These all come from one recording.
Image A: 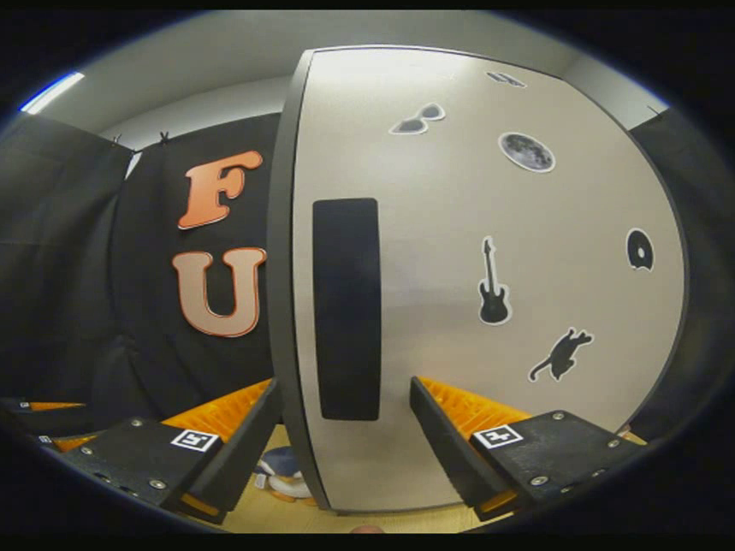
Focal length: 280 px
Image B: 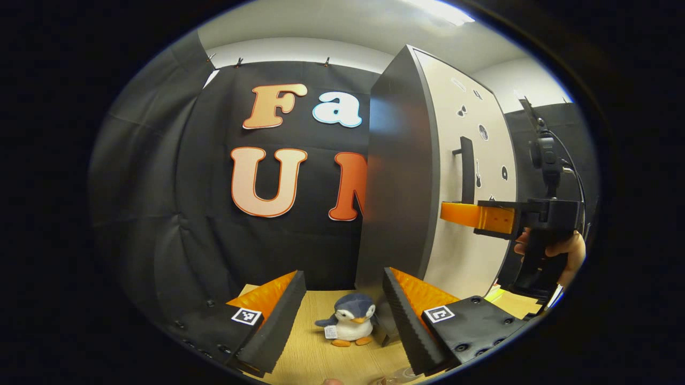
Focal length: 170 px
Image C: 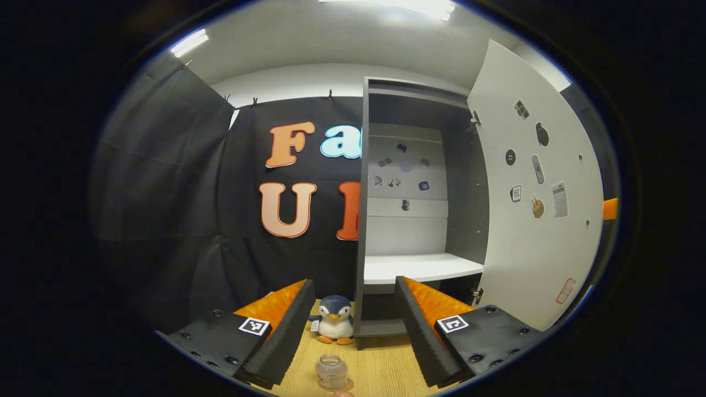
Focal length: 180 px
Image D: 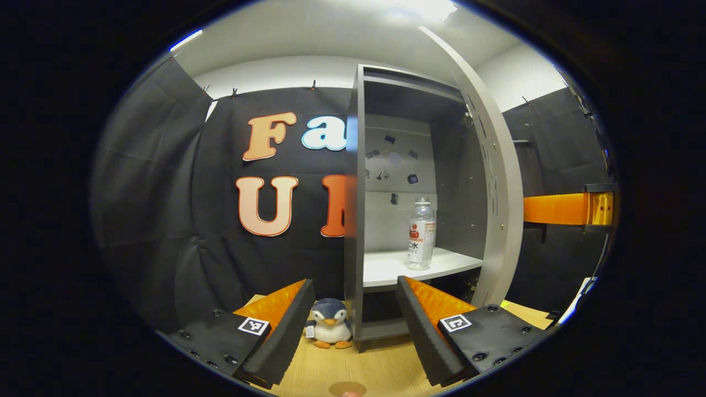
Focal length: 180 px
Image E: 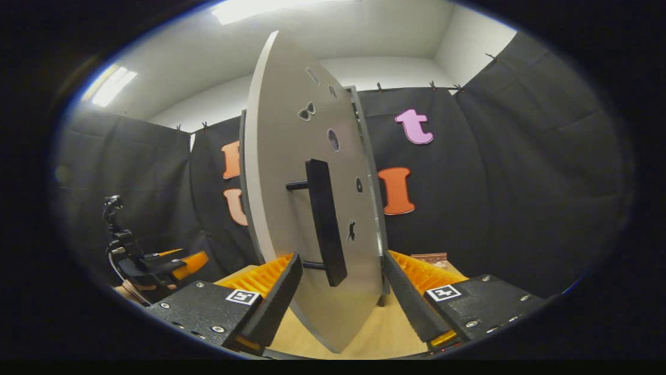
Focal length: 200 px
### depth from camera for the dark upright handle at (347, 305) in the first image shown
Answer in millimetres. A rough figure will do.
Around 137 mm.

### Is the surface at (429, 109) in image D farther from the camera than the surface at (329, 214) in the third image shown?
No.

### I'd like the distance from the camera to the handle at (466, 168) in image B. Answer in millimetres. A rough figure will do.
Around 215 mm.

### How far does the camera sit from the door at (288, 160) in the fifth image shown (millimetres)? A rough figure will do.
Around 179 mm.

